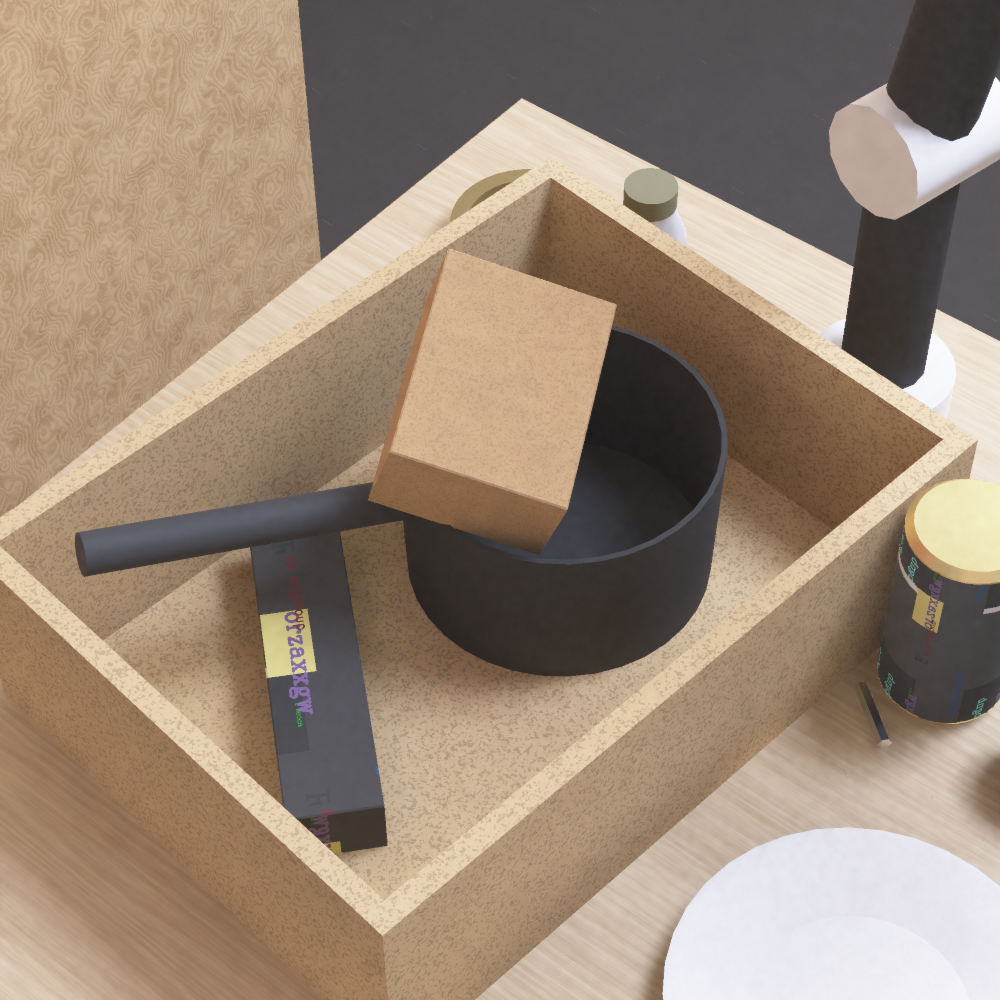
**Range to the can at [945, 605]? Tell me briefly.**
About 110.1 cm from the camera.

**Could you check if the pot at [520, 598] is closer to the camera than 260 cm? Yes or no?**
Yes.

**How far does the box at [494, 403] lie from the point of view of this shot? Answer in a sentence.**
It's roughly 111.0 cm from the lens.

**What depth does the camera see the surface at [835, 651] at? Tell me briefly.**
Close to 116.3 cm.

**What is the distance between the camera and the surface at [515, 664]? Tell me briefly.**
119.0 cm from the camera.

